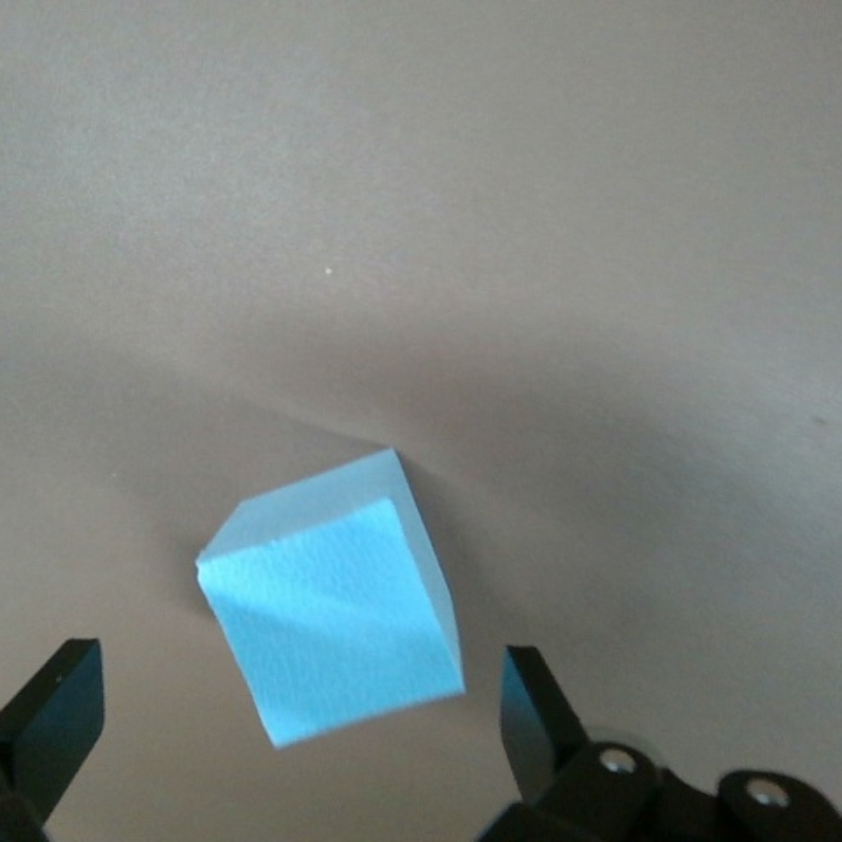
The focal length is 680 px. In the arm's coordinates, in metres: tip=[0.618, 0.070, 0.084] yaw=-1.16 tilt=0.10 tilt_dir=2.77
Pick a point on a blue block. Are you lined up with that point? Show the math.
Blue block: at (323, 583)
Where the gripper would land: (310, 657)
Gap right in the picture ≈ 0.003 m
Gap up in the picture ≈ 0.020 m
Picture right, in the arm's axes = (cos(yaw), sin(yaw)) = (cos(-1.16), sin(-1.16)) = (0.399, -0.917)
Picture up, in the arm's axes = (-sin(yaw), cos(yaw)) = (0.917, 0.399)
Move = gap right * picture right + gap up * picture up = 0.003 * (0.399, -0.917) + 0.020 * (0.917, 0.399) = (0.020, 0.005) m
Goal = tip + move = (0.618, 0.070) + (0.020, 0.005) = (0.638, 0.075) m
Length of the move = sqrt(0.020^2 + 0.005^2) = 0.021 m
Lined up (within 0.02 m)? 0.021 >= 0.02, so no
